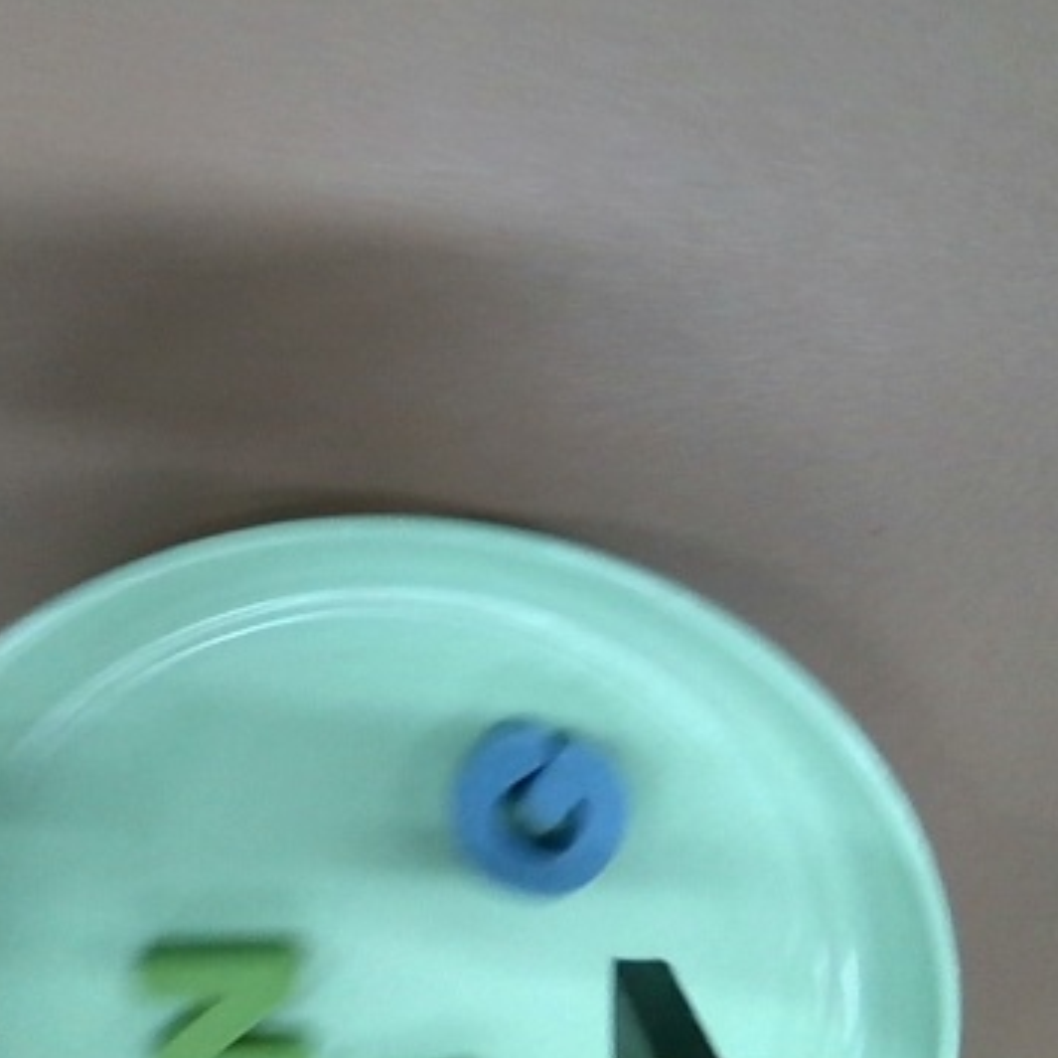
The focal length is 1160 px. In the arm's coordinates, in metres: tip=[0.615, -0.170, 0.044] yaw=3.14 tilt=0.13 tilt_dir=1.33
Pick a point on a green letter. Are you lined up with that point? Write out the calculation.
Green letter: pixel (236, 982)
Spot straight below the gripper: (320, 832)
Gap right in the picture ≈ -0.016 m
Gap up in the picture ≈ -0.028 m
Picture right, in the arm's axes = (cos(yaw), sin(yaw)) = (cos(3.14), sin(3.14)) = (-1.000, 0.002)
Picture up, in the arm's axes = (-sin(yaw), cos(yaw)) = (-0.002, -1.000)
Move = gap right × picture right + gap up × picture up = -0.016 × (-1.000, 0.002) + (-0.028) × (-0.002, -1.000) = (0.016, 0.028) m
New position = tip + move = (0.615, -0.170) + (0.016, 0.028) = (0.631, -0.142) m
Length of the move = √(0.016² + 0.028²) = 0.032 m
Lined up (within 0.02 m)? 0.032 ≥ 0.02, so no
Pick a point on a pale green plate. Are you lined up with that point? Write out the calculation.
Pale green plate: pixel (210, 746)
Spot straight below the gripper: (320, 832)
Gap right in the picture ≈ -0.019 m
Gap up in the picture ≈ 0.017 m
Picture right, in the arm's axes = (cos(yaw), sin(yaw)) = (cos(3.14), sin(3.14)) = (-1.000, 0.002)
Picture up, in the arm's axes = (-sin(yaw), cos(yaw)) = (-0.002, -1.000)
Move = gap right × picture right + gap up × picture up = -0.019 × (-1.000, 0.002) + 0.017 × (-0.002, -1.000) = (0.019, -0.017) m
New position = tip + move = (0.615, -0.170) + (0.019, -0.017) = (0.634, -0.187) m
Length of the move = √(0.019² + (-0.017)²) = 0.025 m
Lined up (within 0.02 m)? 0.025 ≥ 0.02, so no
